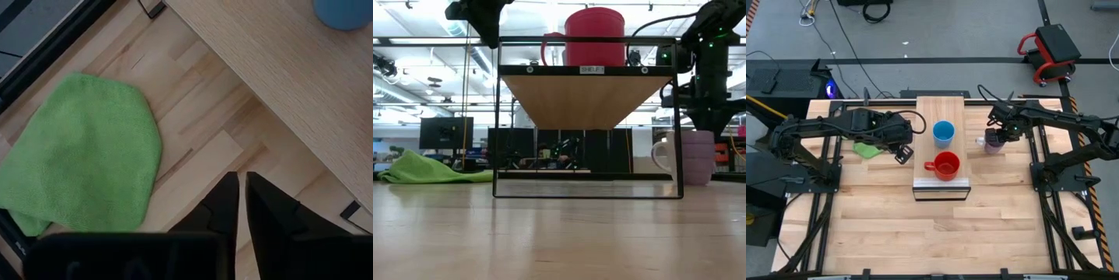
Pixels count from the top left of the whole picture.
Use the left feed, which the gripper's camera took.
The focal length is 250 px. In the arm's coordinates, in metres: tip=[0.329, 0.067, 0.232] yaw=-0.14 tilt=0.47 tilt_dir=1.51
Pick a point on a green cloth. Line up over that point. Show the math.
Green cloth: pixel (79, 151)
Where the gripper would land: (235, 176)
Error right in the picture ≈ -0.213 m
Error up in the picture ≈ 0.033 m
Picture right, in the arm's axes = (cos(yaw), sin(yaw)) = (cos(-0.14), sin(-0.14)) = (0.990, -0.140)
Picture up, in the arm's axes = (-sin(yaw), cos(yaw)) = (0.140, 0.990)
Move = error right × picture right + error up × picture up = -0.213 × (0.990, -0.140) + 0.033 × (0.140, 0.990) = (-0.206, 0.062) m
New position = tip + move = (0.329, 0.067) + (-0.206, 0.062) = (0.123, 0.129) m
Length of the move = √((-0.206)² + 0.062²) = 0.215 m
Lined up before moving (within 0.02 m)? 0.215 ≥ 0.02, so no
